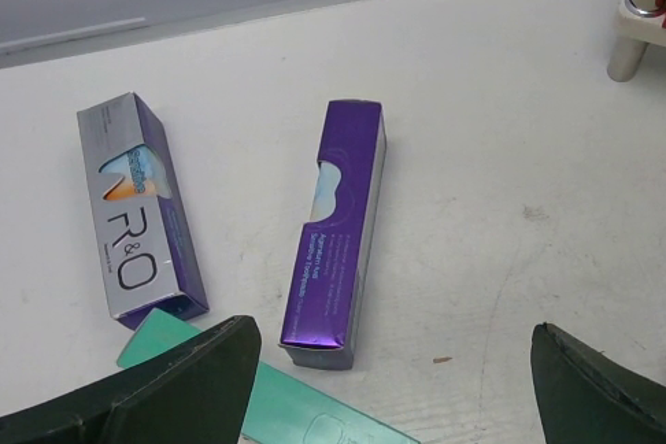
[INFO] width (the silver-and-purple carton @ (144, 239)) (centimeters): 6.0
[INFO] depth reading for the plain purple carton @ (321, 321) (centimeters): 32.2
